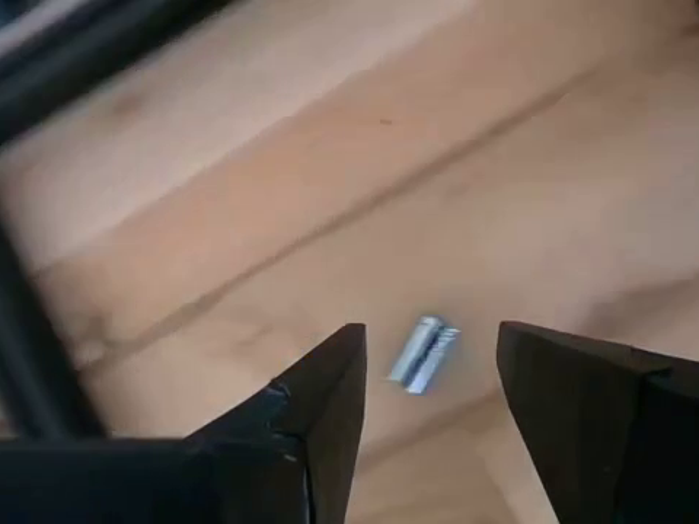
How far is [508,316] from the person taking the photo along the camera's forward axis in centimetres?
16.8

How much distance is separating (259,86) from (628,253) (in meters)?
0.15

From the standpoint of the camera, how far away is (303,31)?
0.19 meters

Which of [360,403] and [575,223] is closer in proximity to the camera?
[360,403]

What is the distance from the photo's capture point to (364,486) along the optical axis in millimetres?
175

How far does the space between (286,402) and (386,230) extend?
11.6cm

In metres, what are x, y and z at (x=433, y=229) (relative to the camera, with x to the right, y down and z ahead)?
(0.032, -0.012, 0.175)

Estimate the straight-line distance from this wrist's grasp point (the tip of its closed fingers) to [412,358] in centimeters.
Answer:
6.8

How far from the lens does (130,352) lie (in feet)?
0.64

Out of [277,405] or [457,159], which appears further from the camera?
[457,159]

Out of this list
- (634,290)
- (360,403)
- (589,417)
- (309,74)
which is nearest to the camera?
(589,417)

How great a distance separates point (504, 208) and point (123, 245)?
0.15m

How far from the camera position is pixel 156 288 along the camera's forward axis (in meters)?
0.20

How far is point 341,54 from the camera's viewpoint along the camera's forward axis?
18.5 centimetres

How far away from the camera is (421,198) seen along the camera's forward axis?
0.18m

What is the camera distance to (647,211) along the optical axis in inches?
6.28

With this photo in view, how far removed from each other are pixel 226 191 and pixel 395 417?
10.9 cm

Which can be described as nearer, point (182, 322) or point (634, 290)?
point (634, 290)

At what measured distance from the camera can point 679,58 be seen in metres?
0.16

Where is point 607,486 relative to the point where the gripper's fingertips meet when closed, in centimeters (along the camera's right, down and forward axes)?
(1.5, 1.1, -4.6)

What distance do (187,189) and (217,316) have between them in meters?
0.05

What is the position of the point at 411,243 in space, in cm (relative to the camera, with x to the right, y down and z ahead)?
(2.4, -0.7, 17.6)

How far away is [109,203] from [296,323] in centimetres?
9.2

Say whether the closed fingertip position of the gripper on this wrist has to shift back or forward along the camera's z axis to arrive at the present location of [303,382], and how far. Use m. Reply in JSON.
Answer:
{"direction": "back", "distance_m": 0.032}

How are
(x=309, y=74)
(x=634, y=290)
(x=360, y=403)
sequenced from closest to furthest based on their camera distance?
(x=360, y=403), (x=634, y=290), (x=309, y=74)

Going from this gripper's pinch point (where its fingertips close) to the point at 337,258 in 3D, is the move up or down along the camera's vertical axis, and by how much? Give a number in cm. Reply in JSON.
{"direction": "up", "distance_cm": 2.2}

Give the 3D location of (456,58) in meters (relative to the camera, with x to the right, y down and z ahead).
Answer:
(0.041, -0.077, 0.176)
